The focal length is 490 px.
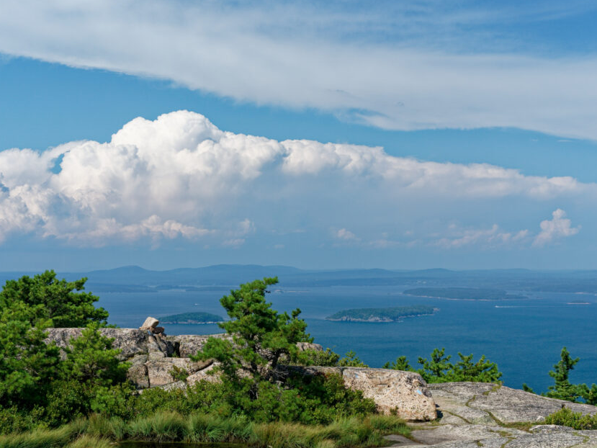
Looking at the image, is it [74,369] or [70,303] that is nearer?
[74,369]

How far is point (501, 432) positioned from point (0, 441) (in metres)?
12.3

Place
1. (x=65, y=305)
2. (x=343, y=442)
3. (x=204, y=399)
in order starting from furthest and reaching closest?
(x=65, y=305) → (x=204, y=399) → (x=343, y=442)

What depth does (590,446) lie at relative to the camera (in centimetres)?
821

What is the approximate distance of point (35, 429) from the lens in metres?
11.8

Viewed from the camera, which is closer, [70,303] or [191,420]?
[191,420]

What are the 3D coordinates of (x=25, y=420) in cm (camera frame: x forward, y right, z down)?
(1230, -702, 507)

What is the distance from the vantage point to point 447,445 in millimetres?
10252

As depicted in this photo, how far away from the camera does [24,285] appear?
24261mm

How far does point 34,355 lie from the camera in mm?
13813

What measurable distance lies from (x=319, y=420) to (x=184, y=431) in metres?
3.97

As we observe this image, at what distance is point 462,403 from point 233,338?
878 centimetres

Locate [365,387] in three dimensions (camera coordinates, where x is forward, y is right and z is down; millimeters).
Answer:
(17245, 2330, 5722)

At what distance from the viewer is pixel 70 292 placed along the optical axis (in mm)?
24452

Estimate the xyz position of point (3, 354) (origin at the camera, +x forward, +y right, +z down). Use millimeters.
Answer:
(13448, -8293, 3670)

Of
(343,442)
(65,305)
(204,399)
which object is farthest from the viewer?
(65,305)

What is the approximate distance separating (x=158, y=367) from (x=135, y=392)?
173cm

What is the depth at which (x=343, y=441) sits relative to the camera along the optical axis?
12.3m

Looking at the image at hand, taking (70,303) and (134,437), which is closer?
(134,437)

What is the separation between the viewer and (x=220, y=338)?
55.1 feet

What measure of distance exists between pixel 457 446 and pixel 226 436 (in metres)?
5.88

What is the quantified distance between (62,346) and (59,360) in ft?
9.69

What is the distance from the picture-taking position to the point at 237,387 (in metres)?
14.9
